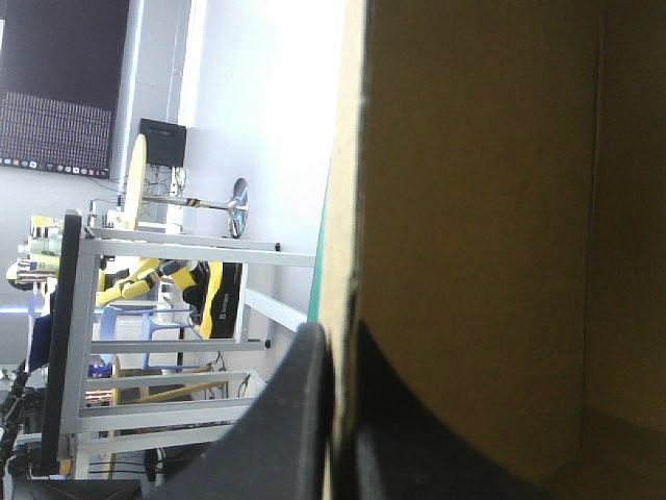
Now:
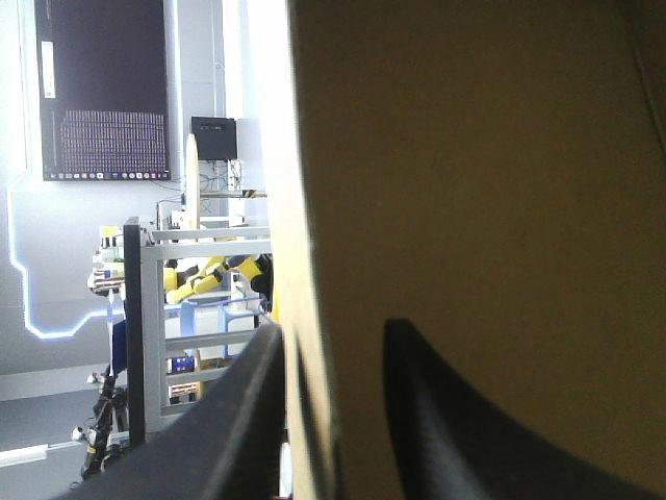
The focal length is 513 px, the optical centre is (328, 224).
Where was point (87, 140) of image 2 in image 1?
[25, 125]
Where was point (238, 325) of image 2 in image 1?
[163, 336]
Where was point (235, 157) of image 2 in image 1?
[181, 165]
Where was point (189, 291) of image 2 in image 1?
[117, 294]
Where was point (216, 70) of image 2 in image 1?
[174, 76]
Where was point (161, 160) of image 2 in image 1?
[102, 158]
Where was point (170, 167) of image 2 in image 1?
[110, 165]
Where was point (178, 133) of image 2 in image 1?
[124, 133]
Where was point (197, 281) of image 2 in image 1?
[126, 285]
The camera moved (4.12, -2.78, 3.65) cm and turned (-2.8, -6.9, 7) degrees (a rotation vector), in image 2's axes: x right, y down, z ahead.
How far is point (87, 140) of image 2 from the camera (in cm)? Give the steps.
Same point in image 1: (25, 125)
Lens distortion: small
Corrected for the turn = (25, 125) rotated by (2.8, 6.9, -7) degrees = (90, 138)
Disparity in x = 90 - 87 = 3 px, too small to triangulate
Estimated depth ~ 638.0 cm
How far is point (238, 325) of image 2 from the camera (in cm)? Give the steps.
Same point in image 1: (163, 336)
Lens distortion: small
Corrected for the turn = (163, 336) rotated by (2.8, 6.9, -7) degrees = (243, 322)
Disparity in x = 243 - 238 = 5 px, too small to triangulate
Estimated depth ~ 530.8 cm
